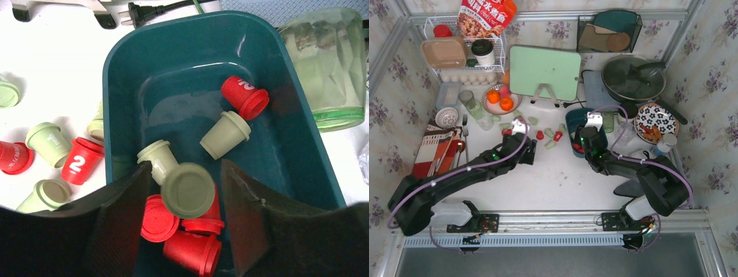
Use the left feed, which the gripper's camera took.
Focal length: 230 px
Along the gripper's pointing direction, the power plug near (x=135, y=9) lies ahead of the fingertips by 22.5 centimetres.
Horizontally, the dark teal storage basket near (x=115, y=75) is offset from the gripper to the left.
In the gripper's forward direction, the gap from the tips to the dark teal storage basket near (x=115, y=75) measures 10.4 centimetres.
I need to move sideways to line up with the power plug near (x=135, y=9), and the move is 5.8 centimetres to the left.
